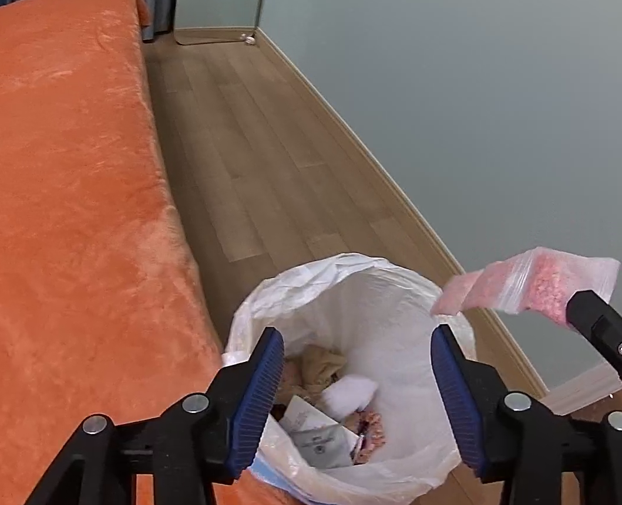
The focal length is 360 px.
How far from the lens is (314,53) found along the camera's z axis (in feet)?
4.676

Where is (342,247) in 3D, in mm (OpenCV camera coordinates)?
(94, -16, 1095)

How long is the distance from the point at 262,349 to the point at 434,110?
3.453 feet

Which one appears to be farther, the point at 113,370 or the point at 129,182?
the point at 129,182

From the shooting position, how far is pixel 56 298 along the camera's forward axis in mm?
311

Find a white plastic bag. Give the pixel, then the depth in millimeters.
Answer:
(402, 304), 413 millimeters

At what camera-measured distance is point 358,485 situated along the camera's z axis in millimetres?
272

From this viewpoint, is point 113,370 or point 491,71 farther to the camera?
point 491,71

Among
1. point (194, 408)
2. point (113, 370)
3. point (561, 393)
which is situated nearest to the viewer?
point (194, 408)

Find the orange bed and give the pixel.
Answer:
(14, 222)

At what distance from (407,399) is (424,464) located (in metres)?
0.139

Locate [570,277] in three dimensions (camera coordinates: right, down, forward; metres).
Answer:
(0.124, 0.013, 0.142)

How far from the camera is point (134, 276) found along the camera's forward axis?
354 millimetres

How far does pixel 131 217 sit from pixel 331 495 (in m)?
0.361

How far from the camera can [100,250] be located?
35.8 cm

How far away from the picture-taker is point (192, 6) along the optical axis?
157.6 cm

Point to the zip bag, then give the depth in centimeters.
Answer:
[531, 283], 15.8 centimeters

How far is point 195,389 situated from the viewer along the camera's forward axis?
0.304 metres

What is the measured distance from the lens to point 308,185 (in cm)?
122.1

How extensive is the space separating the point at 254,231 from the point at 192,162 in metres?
0.354
